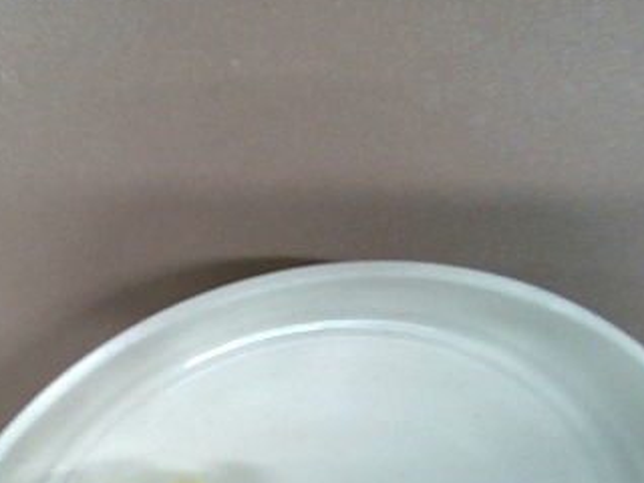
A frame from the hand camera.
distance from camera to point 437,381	185 mm
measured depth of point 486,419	189 mm
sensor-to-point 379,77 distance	181 mm
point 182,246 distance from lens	177 mm
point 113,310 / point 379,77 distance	80 mm
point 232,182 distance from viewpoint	177 mm
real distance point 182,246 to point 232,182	19 mm
